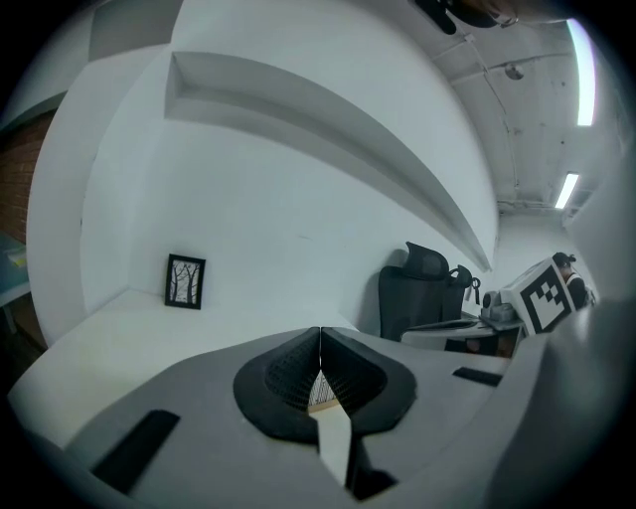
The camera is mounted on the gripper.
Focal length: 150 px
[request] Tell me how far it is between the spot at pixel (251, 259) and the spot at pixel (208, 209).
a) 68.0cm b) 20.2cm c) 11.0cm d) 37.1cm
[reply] b
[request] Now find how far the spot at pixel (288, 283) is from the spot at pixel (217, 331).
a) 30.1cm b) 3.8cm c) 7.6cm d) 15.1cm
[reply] a
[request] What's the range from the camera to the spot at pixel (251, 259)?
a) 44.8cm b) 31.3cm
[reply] a
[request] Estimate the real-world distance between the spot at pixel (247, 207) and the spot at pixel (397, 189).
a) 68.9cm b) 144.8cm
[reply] a
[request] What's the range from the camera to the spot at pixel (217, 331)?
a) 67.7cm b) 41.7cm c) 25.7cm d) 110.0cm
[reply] b
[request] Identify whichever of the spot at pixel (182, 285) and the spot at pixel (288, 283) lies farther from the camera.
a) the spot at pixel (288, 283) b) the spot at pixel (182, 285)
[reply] a
